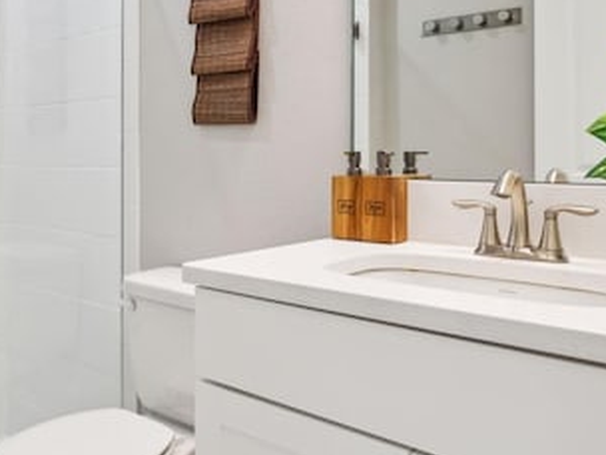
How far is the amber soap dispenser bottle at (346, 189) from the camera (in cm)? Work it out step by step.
Edge pixels: (349, 150), (344, 240)
Physical span ≈ 17.8 cm
Span in the image = √((349 − 344)² + (240 − 150)²) = 90 px
Focal length ≈ 630 px
Distance from the camera = focal length × physical span / span in the image = 630 × 17.8 / 90 = 124.6 cm
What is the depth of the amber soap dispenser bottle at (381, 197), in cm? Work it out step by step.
Edge pixels: (384, 150), (384, 243)
Physical span ≈ 17.8 cm
Span in the image = 243 − 150 = 93 px
Distance from the camera = focal length × physical span / span in the image = 630 × 17.8 / 93 = 120.6 cm
